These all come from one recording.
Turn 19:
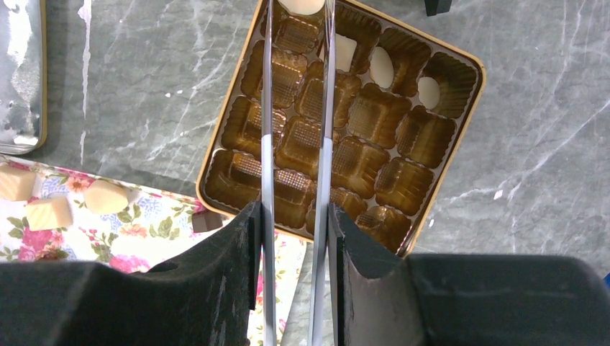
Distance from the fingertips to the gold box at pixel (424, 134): 153 mm.
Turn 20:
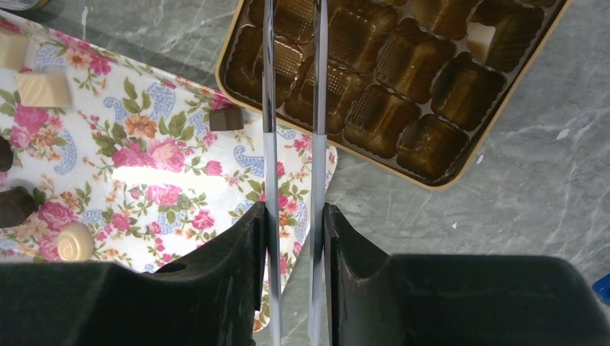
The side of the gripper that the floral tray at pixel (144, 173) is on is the left.
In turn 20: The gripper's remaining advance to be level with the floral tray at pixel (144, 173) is 86 mm.
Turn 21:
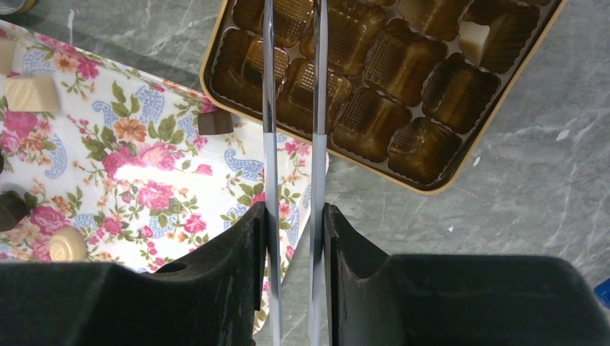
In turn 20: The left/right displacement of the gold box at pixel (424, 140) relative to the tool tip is 100 mm right.
